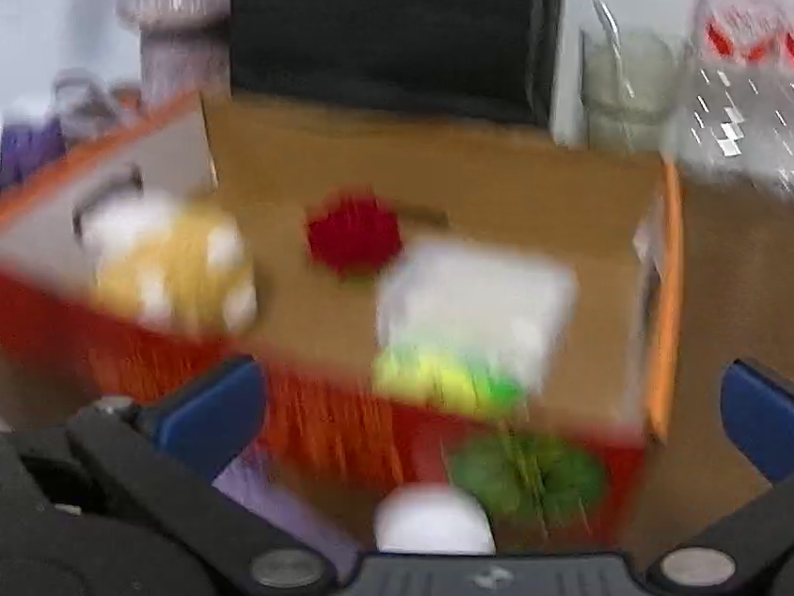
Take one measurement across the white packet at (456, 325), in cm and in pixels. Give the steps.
Real size ≈ 8.5 cm
Endpoints: (376, 307), (557, 349)
Size in the image = √((557 − 376)² + (349 − 307)²) = 186 px
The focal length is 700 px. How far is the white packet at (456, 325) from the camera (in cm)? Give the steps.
Depth = focal length × real size ÷ size in the image = 700 × 8.5 ÷ 186 = 32.0 cm
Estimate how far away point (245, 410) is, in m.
0.12
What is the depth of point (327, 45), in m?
0.52
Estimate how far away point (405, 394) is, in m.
0.22
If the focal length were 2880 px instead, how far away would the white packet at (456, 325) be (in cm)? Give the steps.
Depth = focal length × real size ÷ size in the image = 2880 × 8.5 ÷ 186 = 131.6 cm
